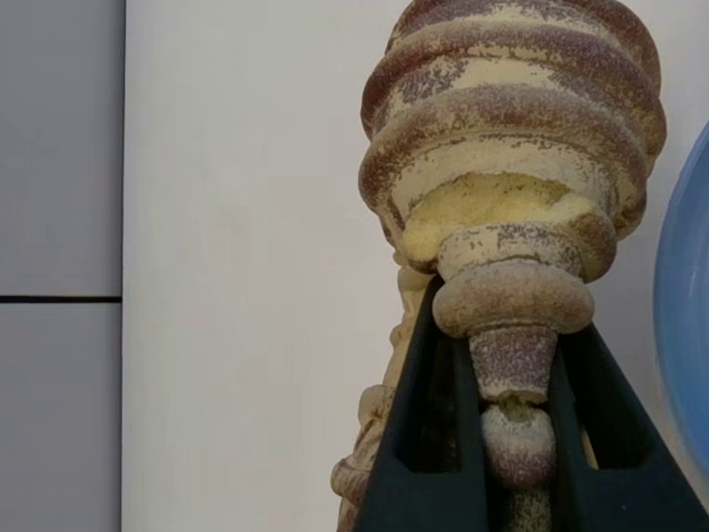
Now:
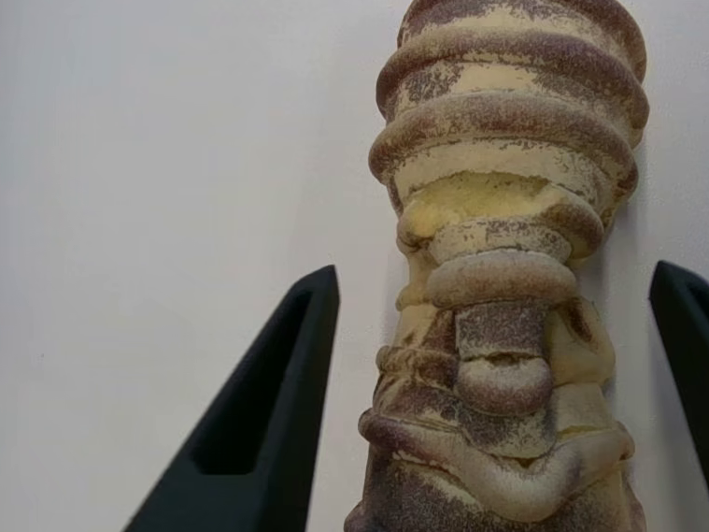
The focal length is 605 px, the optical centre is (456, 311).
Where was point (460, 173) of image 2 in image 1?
moved
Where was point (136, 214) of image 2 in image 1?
[245, 219]
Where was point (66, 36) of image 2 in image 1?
[186, 85]
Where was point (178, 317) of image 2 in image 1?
[278, 294]
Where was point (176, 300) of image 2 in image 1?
[276, 282]
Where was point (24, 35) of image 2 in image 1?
[157, 84]
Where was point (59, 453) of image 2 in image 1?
[203, 389]
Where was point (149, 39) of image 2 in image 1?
[246, 86]
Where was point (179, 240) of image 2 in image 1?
[276, 239]
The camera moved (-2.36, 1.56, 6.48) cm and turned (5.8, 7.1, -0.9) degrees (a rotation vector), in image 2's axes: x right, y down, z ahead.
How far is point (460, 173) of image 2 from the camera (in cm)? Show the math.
Match in image 1: it moved, so can't triangulate
Depth ≈ 10.1 cm
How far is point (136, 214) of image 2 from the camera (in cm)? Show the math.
Match in image 1: (245, 219)
Lens distortion: small
Without the rotation = (245, 219) rotated by (-5.8, -7.1, 0.9) degrees = (161, 274)
Parallax in y = 274 - 214 = 60 px
Pixels from centre = 274 - 311 = -37 px
Depth = (focal length * move down - pixels from centre * move ahead) / parallax = (605 * 1.56 - (-37) * 6.48) / 60 = (943.8 - (-239.76)) / 60 = 1183.56 / 60 = 19.7 cm
